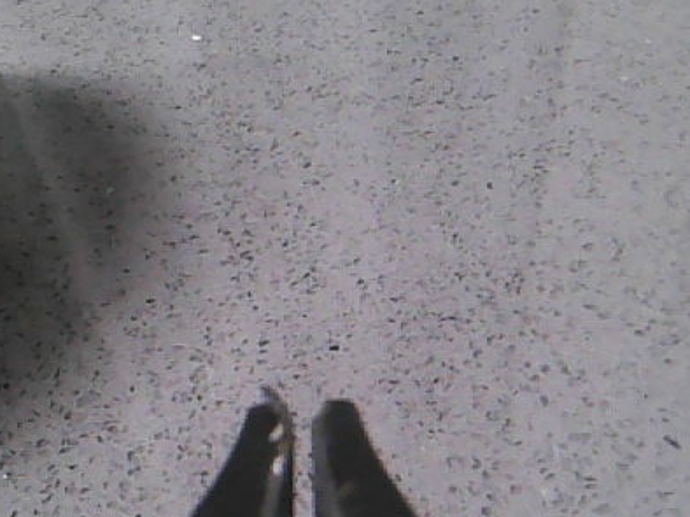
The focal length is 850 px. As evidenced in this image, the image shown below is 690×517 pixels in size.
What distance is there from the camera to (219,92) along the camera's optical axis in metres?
0.338

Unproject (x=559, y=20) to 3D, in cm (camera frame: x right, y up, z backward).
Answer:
(8.9, 9.9, -36.3)

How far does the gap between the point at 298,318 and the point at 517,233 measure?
0.076 meters

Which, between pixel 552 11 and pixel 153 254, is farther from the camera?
pixel 552 11

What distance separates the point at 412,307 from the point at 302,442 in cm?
15.6

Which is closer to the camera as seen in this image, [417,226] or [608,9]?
[417,226]

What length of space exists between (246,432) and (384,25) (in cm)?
29.2

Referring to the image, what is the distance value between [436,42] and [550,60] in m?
0.046

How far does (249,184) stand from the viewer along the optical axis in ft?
0.971

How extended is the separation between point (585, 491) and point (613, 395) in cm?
3.0

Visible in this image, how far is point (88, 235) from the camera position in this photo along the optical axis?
11.06 inches

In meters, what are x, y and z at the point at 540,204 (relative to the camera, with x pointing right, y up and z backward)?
(0.063, 0.018, -0.284)

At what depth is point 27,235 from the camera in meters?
0.282

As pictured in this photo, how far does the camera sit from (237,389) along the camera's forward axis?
0.772 feet

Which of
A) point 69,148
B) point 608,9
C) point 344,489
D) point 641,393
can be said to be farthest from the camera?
point 608,9

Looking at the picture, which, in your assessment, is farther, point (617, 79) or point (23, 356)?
point (617, 79)

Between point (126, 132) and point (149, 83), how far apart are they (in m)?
0.034

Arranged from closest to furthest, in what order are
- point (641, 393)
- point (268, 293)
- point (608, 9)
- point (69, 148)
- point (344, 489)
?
point (344, 489)
point (641, 393)
point (268, 293)
point (69, 148)
point (608, 9)

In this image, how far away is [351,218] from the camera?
11.12 inches

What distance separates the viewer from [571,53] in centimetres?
34.4

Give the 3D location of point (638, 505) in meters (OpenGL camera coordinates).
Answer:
(0.068, -0.058, -0.209)

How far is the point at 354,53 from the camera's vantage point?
0.353 meters

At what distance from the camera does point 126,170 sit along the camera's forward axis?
0.998 feet
